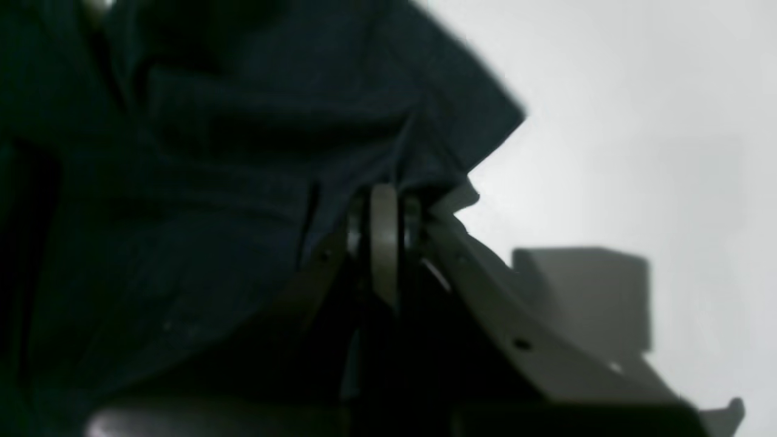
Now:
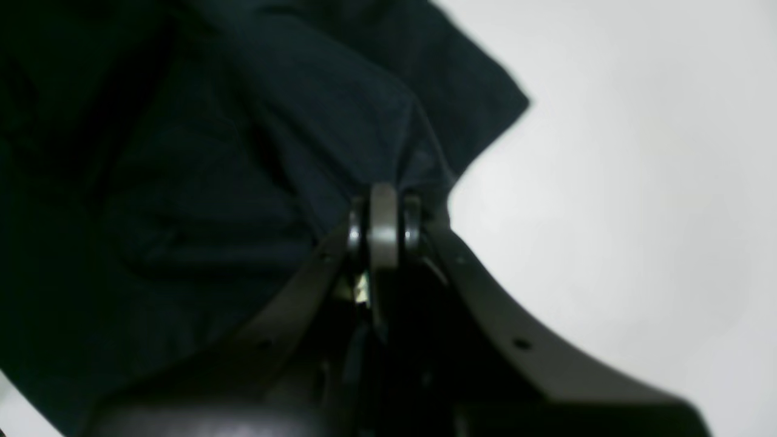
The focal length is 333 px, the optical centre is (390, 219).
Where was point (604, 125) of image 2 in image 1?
[679, 29]
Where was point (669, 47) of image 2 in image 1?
out of view
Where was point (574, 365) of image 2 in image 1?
on the gripper
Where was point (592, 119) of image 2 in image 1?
[653, 25]
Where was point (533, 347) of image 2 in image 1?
on the gripper
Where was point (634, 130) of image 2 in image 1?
[742, 17]
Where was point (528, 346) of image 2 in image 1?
on the gripper
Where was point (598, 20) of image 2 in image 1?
out of view
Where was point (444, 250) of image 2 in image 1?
on the gripper
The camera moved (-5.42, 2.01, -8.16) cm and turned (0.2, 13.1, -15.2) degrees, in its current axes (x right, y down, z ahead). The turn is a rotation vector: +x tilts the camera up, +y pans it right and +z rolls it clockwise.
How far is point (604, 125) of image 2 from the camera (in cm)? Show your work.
Match in image 1: (679, 29)
Lens distortion: small
With the camera's turn undone = (679, 29) rotated by (-0.2, -13.1, 15.2) degrees = (597, 120)
Disparity in x = 597 - 604 = -7 px, too small to triangulate
Depth by eye: about 23.2 cm
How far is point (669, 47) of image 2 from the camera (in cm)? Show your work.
Match in image 1: out of view, so can't triangulate
Depth by eye: about 24.0 cm
